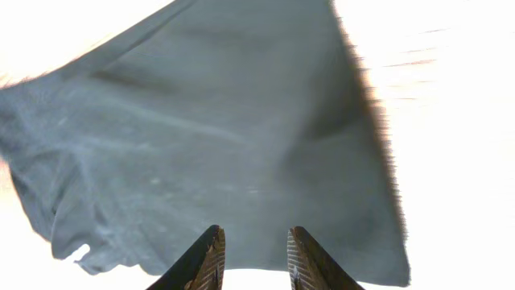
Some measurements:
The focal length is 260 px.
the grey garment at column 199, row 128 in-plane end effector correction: left by 1.6 in; up by 0.1 in
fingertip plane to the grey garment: 4.2 in
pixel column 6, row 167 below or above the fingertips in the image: above
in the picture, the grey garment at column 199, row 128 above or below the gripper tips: above
